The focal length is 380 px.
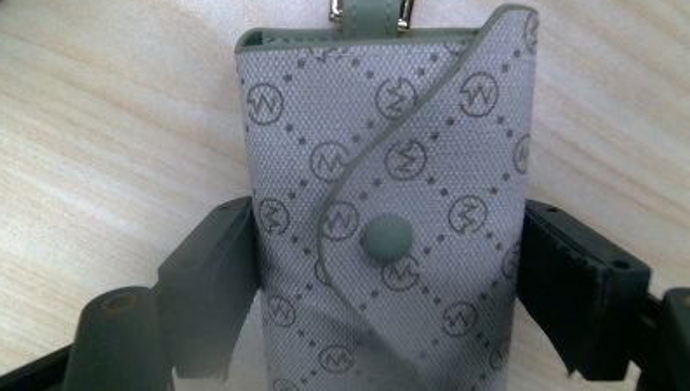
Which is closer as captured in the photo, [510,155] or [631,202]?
[510,155]

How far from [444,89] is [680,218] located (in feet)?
0.277

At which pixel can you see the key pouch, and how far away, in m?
(390, 225), 0.076 m

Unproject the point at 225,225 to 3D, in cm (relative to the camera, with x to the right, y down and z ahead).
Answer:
(-2.4, 0.6, 7.6)

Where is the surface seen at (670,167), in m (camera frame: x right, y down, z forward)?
(0.086, -0.007, 0.099)

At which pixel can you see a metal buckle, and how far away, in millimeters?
(407, 9), 73 millimeters

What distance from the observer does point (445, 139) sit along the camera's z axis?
0.238ft

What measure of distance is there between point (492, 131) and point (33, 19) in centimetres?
11.1

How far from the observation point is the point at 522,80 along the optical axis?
2.83 inches

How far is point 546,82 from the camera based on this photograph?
0.094 meters

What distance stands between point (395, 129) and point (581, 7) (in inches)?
2.35

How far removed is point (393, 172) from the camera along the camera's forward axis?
0.074 metres

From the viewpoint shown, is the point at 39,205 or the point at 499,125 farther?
the point at 39,205

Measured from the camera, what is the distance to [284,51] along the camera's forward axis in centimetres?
6.7

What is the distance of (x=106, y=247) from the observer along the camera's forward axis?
0.108 metres

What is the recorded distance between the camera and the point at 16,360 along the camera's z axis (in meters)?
0.119

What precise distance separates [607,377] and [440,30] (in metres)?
0.071

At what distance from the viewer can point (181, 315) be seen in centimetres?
6.3
